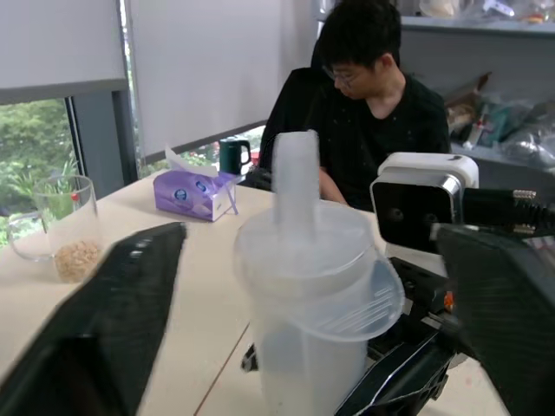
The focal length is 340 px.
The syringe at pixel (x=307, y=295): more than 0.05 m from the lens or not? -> Yes.
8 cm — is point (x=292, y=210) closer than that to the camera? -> No.
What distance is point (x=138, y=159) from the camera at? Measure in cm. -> That's 103.4 cm.
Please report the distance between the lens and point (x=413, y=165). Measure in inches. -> Estimated at 6.6 in.
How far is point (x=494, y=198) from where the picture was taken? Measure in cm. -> Its depth is about 15.2 cm.
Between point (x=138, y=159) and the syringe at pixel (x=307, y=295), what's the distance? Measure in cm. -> ~104.7 cm
